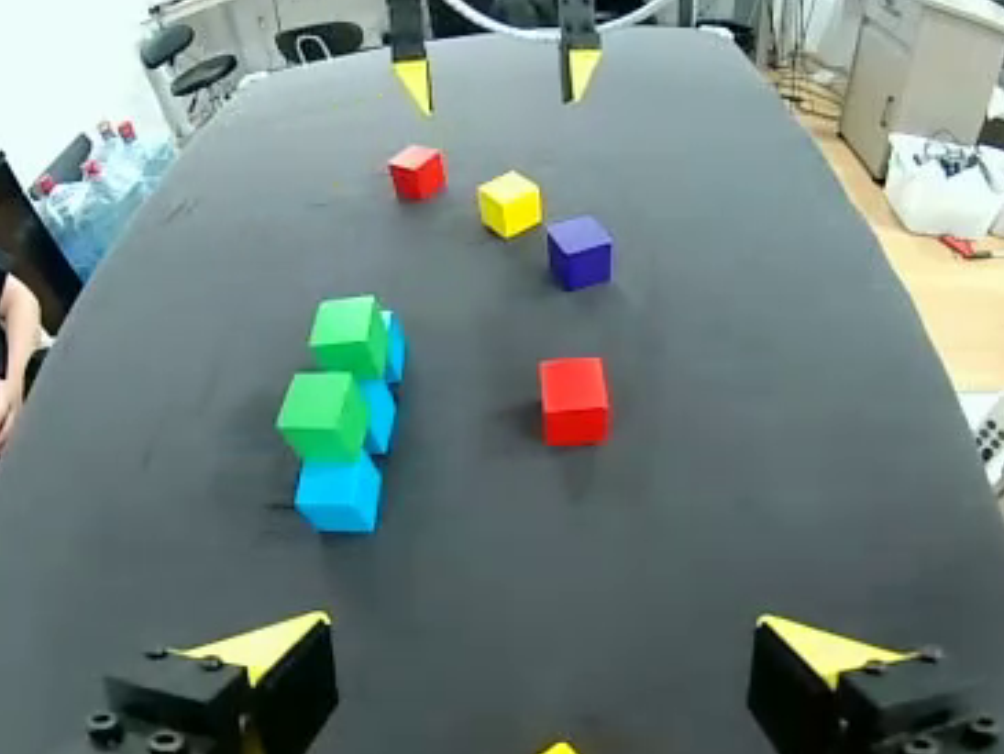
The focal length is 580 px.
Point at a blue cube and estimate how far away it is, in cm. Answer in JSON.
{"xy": [339, 496], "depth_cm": 24.6}
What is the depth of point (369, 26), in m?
2.474
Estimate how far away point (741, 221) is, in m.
0.386
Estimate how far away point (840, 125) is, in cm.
187.2
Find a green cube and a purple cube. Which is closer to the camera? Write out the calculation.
Green cube: pixel (323, 422), depth ≈ 23.4 cm
Purple cube: pixel (579, 243), depth ≈ 33.2 cm
Depths: 23.4 < 33.2
Closer to the camera: green cube
